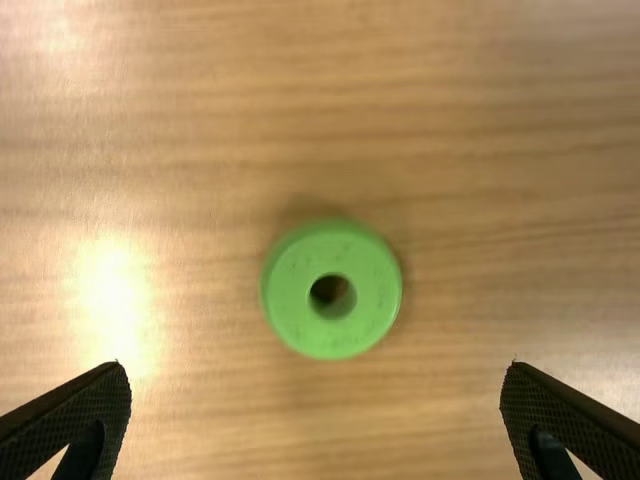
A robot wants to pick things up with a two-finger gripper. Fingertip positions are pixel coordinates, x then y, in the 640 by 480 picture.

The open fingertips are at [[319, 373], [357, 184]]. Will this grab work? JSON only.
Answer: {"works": true}

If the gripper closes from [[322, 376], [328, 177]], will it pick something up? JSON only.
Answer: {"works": true}

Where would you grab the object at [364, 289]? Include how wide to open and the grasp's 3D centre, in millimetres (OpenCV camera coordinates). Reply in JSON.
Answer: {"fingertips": [[240, 311], [418, 250]], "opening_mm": 75, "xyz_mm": [6, 16, 155]}

